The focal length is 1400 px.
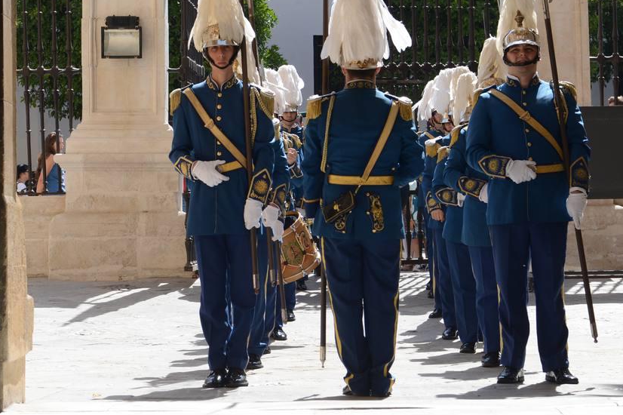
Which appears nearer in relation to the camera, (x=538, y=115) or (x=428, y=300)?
(x=538, y=115)

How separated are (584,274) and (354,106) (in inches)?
73.7

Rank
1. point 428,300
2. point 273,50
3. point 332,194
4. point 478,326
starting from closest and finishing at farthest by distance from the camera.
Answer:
point 332,194 < point 478,326 < point 428,300 < point 273,50

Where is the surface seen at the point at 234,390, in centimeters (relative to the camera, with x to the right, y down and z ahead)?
(-41, 97, 738)

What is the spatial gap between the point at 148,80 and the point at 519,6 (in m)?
6.87

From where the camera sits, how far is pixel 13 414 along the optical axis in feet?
17.8

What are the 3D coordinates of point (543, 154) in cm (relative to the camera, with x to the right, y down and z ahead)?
(124, -28, 745)

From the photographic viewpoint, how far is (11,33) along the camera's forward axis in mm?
5713

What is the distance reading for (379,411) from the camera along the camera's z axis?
17.4ft

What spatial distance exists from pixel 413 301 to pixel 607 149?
90.2 inches

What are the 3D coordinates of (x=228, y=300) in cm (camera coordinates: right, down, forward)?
(-47, 52, 786)

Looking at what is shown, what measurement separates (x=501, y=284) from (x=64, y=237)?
7.21 m

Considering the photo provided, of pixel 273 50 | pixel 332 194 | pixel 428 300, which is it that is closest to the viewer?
pixel 332 194

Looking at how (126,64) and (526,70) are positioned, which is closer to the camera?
(526,70)

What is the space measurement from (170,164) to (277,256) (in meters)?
4.80

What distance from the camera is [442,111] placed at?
1080 centimetres

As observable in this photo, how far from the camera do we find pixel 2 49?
18.2ft

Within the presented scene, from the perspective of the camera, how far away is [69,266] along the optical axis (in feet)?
45.3

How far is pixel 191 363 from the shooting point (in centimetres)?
866

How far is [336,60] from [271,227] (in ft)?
3.82

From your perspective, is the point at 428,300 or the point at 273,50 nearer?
the point at 428,300

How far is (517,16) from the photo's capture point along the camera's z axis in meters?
7.87

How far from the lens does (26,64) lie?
14529 mm
